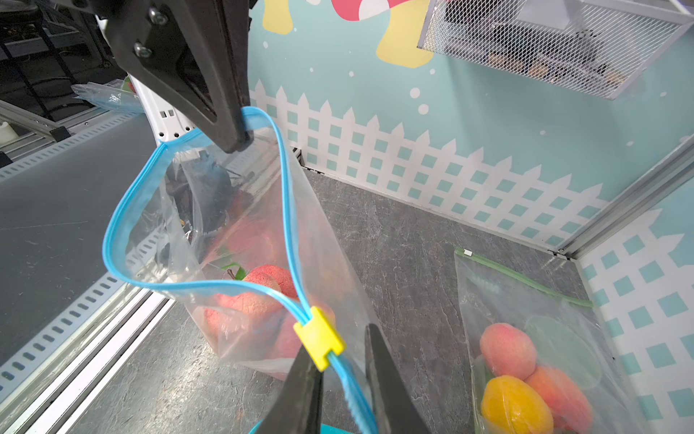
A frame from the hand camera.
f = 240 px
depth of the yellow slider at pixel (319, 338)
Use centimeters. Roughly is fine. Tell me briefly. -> The camera is 7 cm from the yellow slider at pixel (319, 338).
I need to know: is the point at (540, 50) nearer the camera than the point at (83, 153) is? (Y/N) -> Y
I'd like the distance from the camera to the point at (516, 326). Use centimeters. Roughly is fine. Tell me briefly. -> About 43 cm.
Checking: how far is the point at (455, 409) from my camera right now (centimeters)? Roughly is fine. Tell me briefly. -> That's 34 cm.
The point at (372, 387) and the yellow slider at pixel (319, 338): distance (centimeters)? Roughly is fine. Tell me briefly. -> approx 2 cm
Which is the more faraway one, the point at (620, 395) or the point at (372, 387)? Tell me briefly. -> The point at (620, 395).
